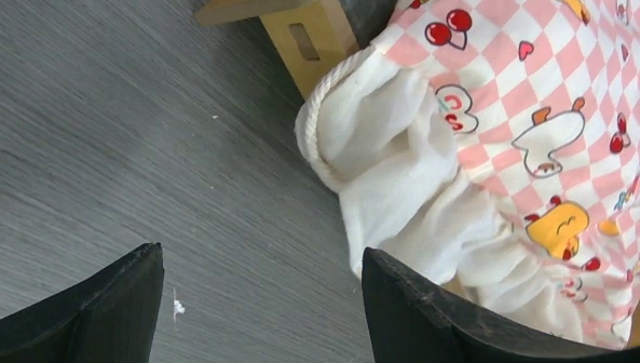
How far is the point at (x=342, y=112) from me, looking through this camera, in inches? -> I'd estimate 8.9 inches.
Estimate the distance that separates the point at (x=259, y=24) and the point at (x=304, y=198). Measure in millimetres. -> Straight line: 129 millimetres.
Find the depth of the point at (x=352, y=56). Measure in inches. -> It's about 8.6 inches away.
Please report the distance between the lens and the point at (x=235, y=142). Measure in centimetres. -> Looks like 30.5 centimetres.
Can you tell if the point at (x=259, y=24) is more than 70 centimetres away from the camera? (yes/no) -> No
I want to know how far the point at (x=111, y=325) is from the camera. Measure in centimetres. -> Roughly 9.4 centimetres from the viewpoint.
